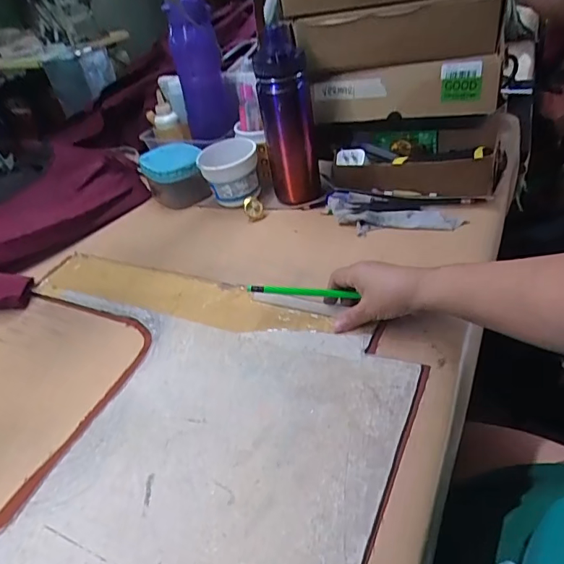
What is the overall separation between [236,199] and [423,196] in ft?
0.91

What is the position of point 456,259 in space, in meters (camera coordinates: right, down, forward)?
(0.225, -0.029, 0.610)

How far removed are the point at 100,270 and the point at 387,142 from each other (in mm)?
457

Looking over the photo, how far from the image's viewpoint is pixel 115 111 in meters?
0.93

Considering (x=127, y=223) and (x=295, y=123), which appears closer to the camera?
(x=295, y=123)

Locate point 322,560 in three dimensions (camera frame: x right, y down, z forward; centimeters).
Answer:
(2.8, 19.0, 32.3)

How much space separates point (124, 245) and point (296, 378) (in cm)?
38.7

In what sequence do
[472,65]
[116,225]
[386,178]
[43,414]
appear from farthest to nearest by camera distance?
[116,225] → [386,178] → [472,65] → [43,414]

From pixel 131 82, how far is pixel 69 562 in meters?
0.82

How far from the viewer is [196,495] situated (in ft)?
1.24

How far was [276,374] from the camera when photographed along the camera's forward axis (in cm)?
46.1

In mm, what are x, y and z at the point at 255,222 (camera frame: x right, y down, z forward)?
(-39, -88, 698)

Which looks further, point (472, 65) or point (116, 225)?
point (116, 225)

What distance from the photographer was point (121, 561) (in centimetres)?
34.6

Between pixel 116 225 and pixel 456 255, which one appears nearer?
pixel 456 255

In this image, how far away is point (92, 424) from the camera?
44.2cm

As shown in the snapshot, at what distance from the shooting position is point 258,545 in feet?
1.11

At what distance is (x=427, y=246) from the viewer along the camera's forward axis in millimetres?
612

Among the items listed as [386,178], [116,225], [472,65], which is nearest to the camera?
[472,65]

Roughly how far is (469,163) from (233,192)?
0.34 meters

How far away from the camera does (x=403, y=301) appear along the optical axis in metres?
0.44

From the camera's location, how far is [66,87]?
1279 millimetres

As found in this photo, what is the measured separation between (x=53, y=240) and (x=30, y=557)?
45.9 centimetres
